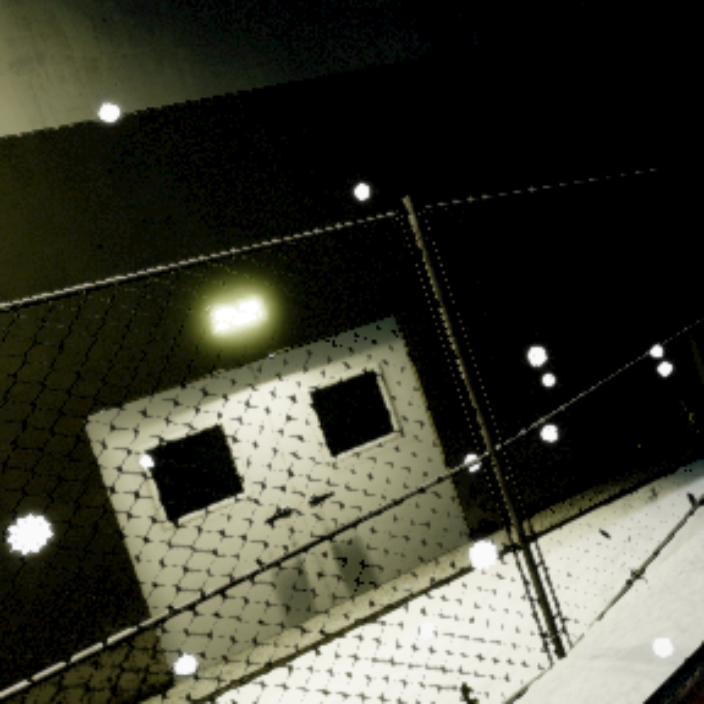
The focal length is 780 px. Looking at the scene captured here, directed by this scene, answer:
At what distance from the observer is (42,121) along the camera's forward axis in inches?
288

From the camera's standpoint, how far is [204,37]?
7688 millimetres

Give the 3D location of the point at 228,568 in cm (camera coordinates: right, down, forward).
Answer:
(-106, 197, 753)

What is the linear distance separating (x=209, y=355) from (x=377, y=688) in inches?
130

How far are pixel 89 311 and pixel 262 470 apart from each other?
2102mm

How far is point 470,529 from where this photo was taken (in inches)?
315

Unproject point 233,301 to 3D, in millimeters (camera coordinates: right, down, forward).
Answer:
(-1033, -476, 7458)

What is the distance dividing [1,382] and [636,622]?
5.43 meters

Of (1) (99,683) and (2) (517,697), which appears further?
(1) (99,683)

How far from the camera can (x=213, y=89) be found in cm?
768

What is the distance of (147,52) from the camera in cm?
756

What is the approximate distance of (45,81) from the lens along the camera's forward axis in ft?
24.1

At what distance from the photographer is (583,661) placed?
463 cm

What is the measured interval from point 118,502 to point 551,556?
3.89m

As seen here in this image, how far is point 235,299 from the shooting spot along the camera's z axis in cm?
749

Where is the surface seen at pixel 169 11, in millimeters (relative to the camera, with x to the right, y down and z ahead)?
(-1662, -3241, 7632)

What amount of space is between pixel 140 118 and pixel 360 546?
4.54 m

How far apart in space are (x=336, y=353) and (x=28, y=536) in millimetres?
4879

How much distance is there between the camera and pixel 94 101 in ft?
24.4

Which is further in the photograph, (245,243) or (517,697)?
(245,243)
